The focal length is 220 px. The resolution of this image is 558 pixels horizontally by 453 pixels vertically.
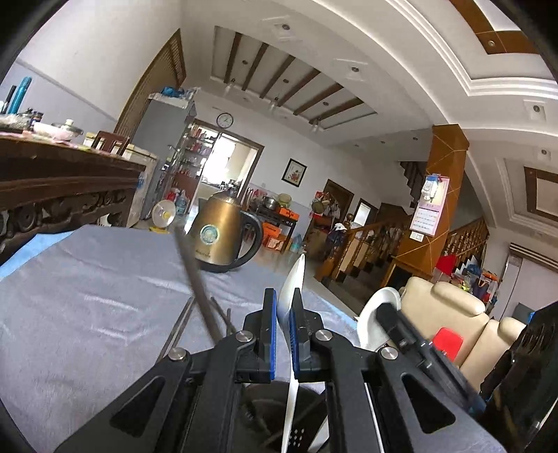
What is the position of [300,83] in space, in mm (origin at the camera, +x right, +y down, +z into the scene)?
(330, -2299, 2552)

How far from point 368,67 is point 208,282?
2490 millimetres

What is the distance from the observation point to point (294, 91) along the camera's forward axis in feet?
9.287

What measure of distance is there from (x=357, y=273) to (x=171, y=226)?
113.89 inches

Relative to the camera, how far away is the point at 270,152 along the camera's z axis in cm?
444.3

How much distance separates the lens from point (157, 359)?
0.674 ft

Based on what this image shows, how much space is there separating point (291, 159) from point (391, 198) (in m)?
2.948

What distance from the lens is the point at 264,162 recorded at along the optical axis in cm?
447.0

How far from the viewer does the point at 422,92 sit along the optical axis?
4.712ft

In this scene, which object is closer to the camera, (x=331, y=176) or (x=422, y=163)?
(x=422, y=163)

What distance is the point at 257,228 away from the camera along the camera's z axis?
1.975 feet

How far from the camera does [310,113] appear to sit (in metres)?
3.486

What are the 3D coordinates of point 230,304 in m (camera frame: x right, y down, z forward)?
(-0.101, 0.138, 0.433)

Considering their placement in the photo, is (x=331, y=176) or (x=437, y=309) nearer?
(x=437, y=309)

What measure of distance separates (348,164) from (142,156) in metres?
4.760

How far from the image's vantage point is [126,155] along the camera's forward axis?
4.033 ft

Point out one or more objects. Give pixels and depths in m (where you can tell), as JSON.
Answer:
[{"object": "brass kettle", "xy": [223, 233], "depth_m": 0.553}, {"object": "cream armchair", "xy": [450, 314], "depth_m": 1.153}, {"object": "grey cloth-covered table", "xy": [87, 307]}, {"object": "white spoon", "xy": [293, 279], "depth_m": 0.122}, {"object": "dark perforated holder", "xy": [265, 411], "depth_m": 0.129}]
